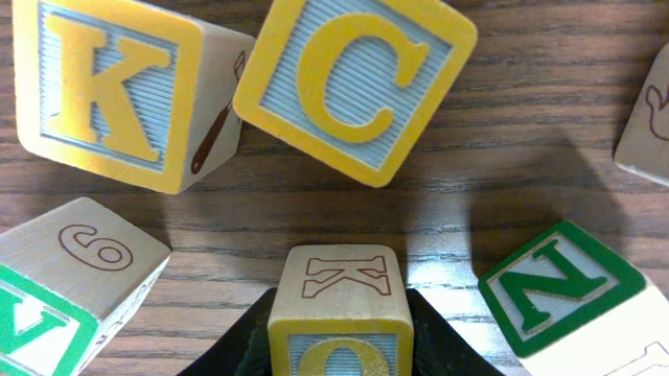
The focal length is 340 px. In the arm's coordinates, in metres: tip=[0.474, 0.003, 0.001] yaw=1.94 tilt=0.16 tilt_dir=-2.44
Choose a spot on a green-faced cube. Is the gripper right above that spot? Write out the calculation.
Green-faced cube: pixel (579, 308)
Spot straight below the gripper: (333, 308)
Error right in the image ≈ 0.051 m
Error up in the image ≈ 0.018 m
Image right, in the arm's axes = (cos(yaw), sin(yaw)) = (cos(1.94), sin(1.94)) = (-0.361, 0.933)
Image up, in the arm's axes = (-sin(yaw), cos(yaw)) = (-0.933, -0.361)
Move = error right · image right + error up · image up = 0.051 · (-0.361, 0.933) + 0.018 · (-0.933, -0.361) = (-0.035, 0.041) m
Goal = tip + move = (0.474, 0.003) + (-0.035, 0.041) = (0.439, 0.044) m
Length of the move = √((-0.035)² + 0.041²) = 0.054 m
Lined up (within 0.02 m)? 0.054 ≥ 0.02, so no
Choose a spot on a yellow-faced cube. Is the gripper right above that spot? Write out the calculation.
Yellow-faced cube: pixel (340, 325)
Spot straight below the gripper: (333, 308)
Error right in the image ≈ 0.002 m
Error up in the image ≈ 0.013 m (measured in the arm's xy plane; from this camera angle, the point appears below the landing spot)
Image right, in the arm's axes = (cos(yaw), sin(yaw)) = (cos(1.94), sin(1.94)) = (-0.361, 0.933)
Image up, in the arm's axes = (-sin(yaw), cos(yaw)) = (-0.933, -0.361)
Move = error right · image right + error up · image up = 0.002 · (-0.361, 0.933) + 0.013 · (-0.933, -0.361) = (-0.013, -0.003) m
Goal = tip + move = (0.474, 0.003) + (-0.013, -0.003) = (0.461, 0.000) m
Length of the move = √((-0.013)² + (-0.003)²) = 0.013 m
Lined up (within 0.02 m)? 0.013 < 0.02, so yes
